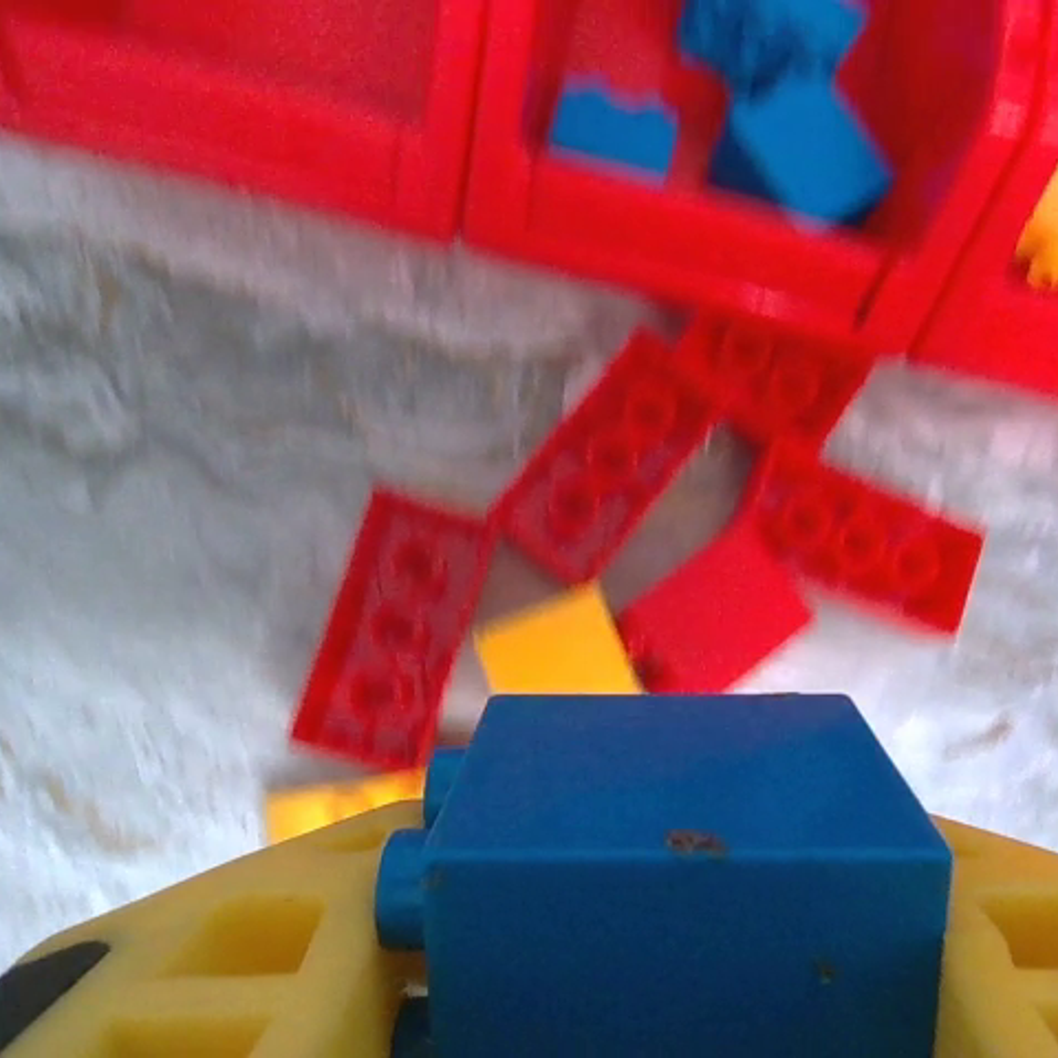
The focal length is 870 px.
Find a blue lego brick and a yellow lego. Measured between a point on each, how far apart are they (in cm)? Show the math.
Blue lego brick: pixel (660, 876), depth ≈ 5.7 cm
Yellow lego: pixel (556, 649), depth ≈ 20.2 cm
Gap across the image ≈ 2.1 cm
Depth gap = 20.2 - 5.7 = 14.5 cm
Straight-line distance = √(gap across the image² + depth gap²) = √(2.1² + 14.5²) = 14.7 cm
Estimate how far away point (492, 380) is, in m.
0.243
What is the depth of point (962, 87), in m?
0.206
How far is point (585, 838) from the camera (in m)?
0.059
